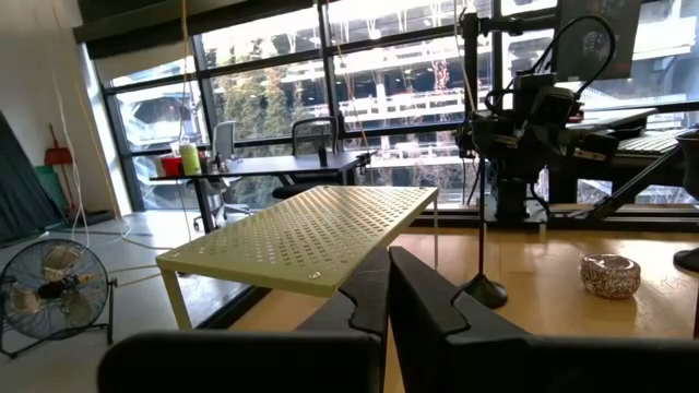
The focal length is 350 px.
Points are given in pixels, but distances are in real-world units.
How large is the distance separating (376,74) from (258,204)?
1.843m

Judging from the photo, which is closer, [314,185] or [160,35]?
[314,185]

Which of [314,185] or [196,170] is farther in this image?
[314,185]

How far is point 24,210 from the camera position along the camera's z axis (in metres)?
3.912

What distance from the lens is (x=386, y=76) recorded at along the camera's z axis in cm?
327.6

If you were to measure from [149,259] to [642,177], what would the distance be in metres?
3.348

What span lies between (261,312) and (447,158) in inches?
119.30

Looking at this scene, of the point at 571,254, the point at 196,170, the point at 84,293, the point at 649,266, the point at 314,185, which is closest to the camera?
the point at 649,266

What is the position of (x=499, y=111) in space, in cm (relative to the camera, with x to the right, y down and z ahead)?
(23.0, -13.8, 55.1)

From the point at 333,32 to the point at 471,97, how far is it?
2.459 m

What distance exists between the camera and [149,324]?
2051 millimetres

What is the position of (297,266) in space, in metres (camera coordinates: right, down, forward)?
(-0.047, 0.057, 0.303)

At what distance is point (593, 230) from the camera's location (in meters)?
0.646

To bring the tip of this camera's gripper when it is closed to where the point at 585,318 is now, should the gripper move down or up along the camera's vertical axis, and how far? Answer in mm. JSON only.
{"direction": "down", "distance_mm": 118}

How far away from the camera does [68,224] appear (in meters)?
4.271

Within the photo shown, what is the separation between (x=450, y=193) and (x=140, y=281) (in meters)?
2.731

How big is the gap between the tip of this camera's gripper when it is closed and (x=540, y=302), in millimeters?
421

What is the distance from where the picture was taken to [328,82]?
3.422 metres

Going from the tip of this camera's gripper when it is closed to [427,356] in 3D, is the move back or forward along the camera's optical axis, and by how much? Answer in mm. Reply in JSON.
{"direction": "back", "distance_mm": 44}

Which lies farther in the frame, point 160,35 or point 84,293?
point 160,35

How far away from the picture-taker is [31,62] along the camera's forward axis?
3828 millimetres

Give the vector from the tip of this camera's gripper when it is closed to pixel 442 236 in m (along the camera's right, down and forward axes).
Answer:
(0.169, 0.053, 0.594)

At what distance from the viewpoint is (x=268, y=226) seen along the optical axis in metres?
0.429

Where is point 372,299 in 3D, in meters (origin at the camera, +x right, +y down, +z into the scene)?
(0.004, 0.020, 0.070)

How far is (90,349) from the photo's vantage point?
1.874 metres

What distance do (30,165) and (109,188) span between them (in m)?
0.825

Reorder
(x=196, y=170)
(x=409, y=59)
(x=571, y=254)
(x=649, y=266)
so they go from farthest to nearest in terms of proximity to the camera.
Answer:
(x=409, y=59) → (x=196, y=170) → (x=571, y=254) → (x=649, y=266)
